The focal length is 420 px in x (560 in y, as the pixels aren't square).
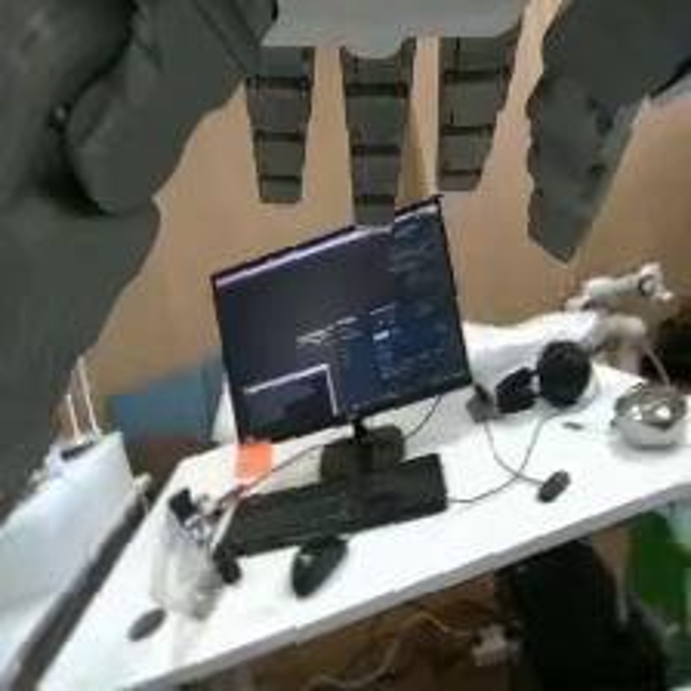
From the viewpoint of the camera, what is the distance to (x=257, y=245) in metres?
2.574

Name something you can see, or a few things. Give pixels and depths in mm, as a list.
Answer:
- side desk (439, 556): 630 mm

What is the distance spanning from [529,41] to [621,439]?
229.2 cm

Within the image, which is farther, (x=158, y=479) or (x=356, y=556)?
(x=158, y=479)

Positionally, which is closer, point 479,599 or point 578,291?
point 479,599

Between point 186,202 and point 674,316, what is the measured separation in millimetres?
3162

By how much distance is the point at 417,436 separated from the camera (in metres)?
0.992

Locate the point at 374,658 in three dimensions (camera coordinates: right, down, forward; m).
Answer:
(0.088, 0.844, 1.495)

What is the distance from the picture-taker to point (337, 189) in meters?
2.579

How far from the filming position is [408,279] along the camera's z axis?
0.936 metres

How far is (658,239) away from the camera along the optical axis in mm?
2683

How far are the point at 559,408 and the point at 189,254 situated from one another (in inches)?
87.89

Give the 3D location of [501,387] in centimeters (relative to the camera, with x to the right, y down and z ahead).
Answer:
(35.5, 7.7, 99.0)

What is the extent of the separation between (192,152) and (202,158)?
6.0cm

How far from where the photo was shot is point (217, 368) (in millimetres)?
2584

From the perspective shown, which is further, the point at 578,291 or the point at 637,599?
the point at 578,291

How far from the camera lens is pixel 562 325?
1063 mm

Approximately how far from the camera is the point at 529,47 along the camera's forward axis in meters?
2.442
